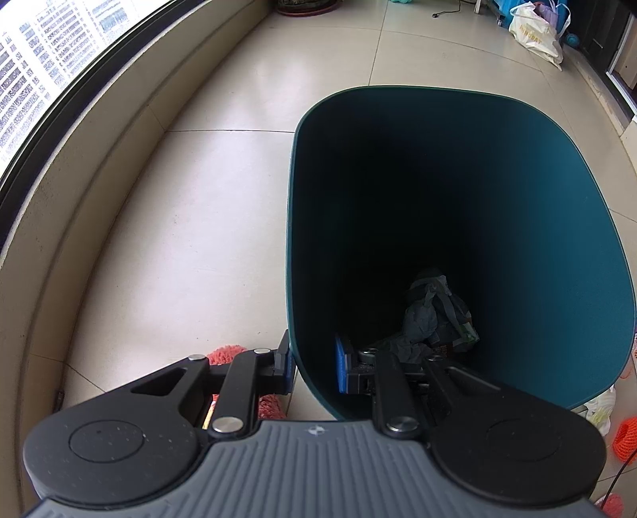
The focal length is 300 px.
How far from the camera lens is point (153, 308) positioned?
41.7 cm

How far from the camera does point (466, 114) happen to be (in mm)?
166

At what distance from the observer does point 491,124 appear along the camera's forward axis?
167 mm

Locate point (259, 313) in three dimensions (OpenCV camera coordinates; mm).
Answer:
(-81, 71, 401)

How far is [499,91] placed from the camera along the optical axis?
1.841ft

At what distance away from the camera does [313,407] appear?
0.345 metres

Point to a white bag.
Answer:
(600, 408)

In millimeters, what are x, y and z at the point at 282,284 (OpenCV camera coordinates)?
(-51, 31, 415)

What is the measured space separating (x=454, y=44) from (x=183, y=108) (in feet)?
2.709

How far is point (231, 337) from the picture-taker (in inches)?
15.40

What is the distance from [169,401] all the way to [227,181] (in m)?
0.485

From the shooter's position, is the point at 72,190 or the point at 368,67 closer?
the point at 72,190

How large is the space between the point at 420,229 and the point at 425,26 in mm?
913

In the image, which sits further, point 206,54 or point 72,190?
point 206,54

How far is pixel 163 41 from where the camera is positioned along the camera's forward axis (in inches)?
18.34

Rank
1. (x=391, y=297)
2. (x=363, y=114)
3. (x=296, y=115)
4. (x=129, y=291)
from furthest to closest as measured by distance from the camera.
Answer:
(x=296, y=115) > (x=129, y=291) > (x=391, y=297) > (x=363, y=114)

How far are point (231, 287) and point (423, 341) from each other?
0.275m

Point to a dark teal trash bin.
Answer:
(557, 247)

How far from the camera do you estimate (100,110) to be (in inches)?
15.36

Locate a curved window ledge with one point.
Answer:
(80, 222)
